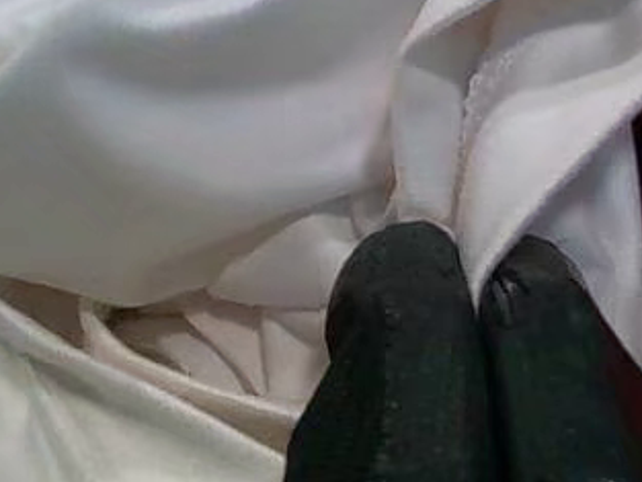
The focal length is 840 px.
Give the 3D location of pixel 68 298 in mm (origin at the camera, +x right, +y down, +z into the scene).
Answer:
(-43, 10, 148)

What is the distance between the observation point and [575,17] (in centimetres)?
9.7

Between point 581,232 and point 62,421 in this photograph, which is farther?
point 62,421

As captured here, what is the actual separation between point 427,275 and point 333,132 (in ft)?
0.126

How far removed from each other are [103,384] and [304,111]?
56 mm

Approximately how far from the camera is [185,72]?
0.105 meters

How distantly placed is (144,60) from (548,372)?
0.064 meters

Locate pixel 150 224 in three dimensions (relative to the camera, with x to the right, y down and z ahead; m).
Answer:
(-0.024, -0.002, 0.118)

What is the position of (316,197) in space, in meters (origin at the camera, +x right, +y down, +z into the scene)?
(0.000, -0.006, 0.114)

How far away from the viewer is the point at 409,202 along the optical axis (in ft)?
0.337

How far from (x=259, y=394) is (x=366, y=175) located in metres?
0.039

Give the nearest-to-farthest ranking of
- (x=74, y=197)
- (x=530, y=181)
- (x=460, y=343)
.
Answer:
(x=460, y=343) < (x=530, y=181) < (x=74, y=197)

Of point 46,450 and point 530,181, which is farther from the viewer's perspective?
point 46,450

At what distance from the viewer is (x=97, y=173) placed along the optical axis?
0.112m

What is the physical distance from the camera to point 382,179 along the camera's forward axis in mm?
113

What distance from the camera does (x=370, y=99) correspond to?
4.38 inches

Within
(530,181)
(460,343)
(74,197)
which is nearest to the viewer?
(460,343)

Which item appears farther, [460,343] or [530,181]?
[530,181]

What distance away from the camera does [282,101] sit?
0.110m

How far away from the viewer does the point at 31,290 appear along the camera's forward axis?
5.89 inches

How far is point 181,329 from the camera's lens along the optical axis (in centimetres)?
14.1

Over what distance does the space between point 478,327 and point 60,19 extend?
63mm
